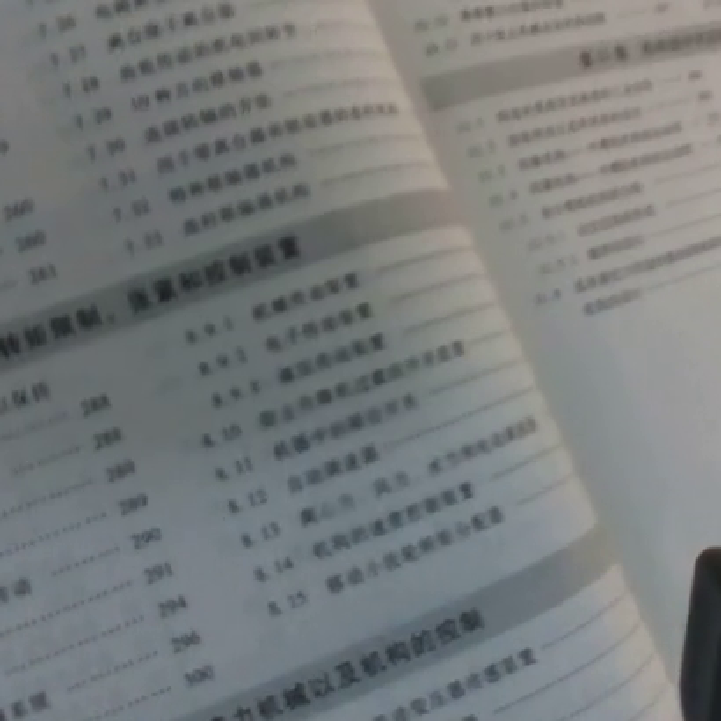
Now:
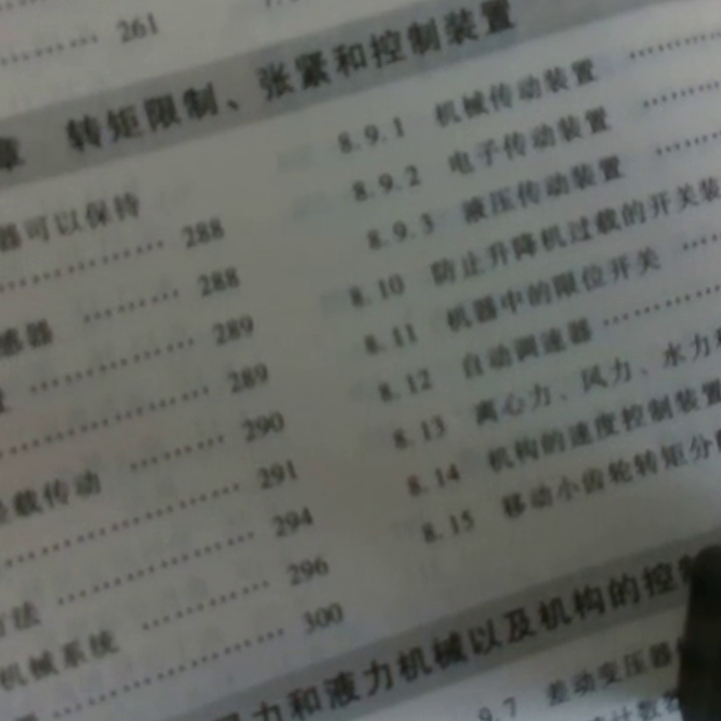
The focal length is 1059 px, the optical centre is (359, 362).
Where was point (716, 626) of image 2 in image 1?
on the gripper
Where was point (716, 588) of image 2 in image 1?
on the gripper
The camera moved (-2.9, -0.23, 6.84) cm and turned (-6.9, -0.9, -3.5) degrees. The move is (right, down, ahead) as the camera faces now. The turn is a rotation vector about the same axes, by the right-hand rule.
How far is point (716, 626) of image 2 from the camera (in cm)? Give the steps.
Same point in image 1: it moves with the camera, so can't triangulate
Depth by eye: about 10.2 cm
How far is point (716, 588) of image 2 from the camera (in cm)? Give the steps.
Same point in image 1: it moves with the camera, so can't triangulate
Depth by eye: about 10.4 cm
